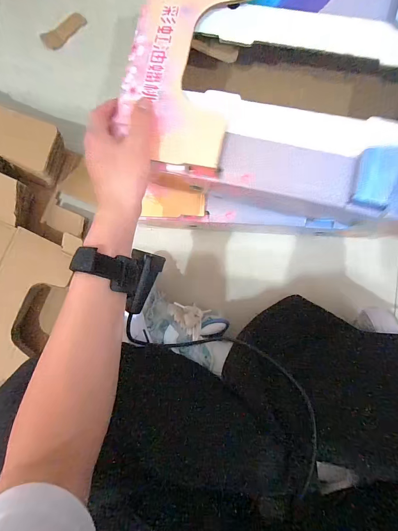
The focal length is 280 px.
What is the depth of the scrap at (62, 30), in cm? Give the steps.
Edges: (44, 45), (85, 18)
Real span ≈ 9.8 cm
Apparent span = √((85 − 44)² + (45 − 18)²) = 49 px
Depth = focal length × real span ÷ apparent span = 280 × 9.8 ÷ 49 = 56.0 cm
